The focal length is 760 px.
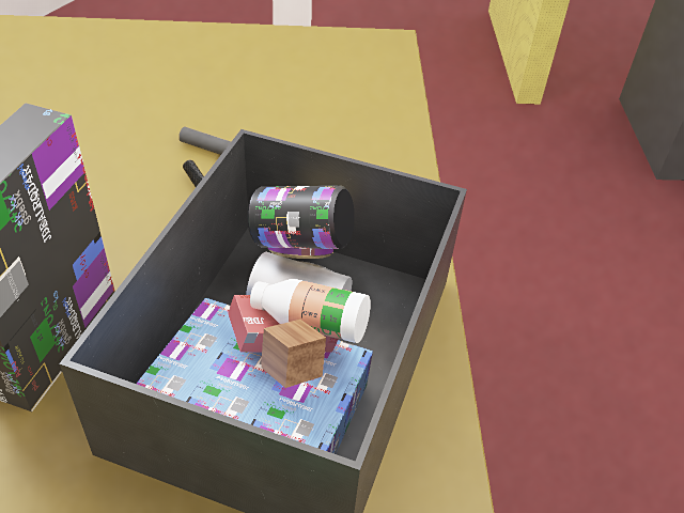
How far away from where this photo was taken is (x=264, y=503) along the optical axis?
771 millimetres

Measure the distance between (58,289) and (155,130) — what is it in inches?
18.18

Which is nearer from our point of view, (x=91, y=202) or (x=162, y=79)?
(x=91, y=202)

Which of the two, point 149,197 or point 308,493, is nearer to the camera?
point 308,493

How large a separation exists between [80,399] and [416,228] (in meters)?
0.460

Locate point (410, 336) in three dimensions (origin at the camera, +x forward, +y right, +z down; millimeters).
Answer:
(762, 69, 80)

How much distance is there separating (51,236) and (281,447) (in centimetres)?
34.8

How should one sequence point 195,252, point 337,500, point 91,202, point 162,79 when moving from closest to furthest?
point 337,500
point 91,202
point 195,252
point 162,79

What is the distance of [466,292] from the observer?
226.4 cm

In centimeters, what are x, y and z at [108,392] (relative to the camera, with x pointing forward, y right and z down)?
(72.3, -22.2, 12.9)

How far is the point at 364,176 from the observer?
958mm

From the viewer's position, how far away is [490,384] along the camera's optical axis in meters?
2.038

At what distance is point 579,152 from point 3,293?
2374 millimetres

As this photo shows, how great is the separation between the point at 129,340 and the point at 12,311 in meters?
0.123

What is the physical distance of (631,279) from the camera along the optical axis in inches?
91.92

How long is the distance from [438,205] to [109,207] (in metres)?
0.491

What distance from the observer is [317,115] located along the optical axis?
4.264ft

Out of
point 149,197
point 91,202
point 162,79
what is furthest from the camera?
point 162,79

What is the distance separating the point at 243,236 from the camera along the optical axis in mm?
1084

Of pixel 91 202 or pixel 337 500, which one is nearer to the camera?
pixel 337 500

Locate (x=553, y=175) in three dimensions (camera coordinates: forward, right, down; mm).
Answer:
(2665, 738, -282)

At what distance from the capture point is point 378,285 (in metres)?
1.032

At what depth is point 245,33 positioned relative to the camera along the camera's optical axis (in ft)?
4.838
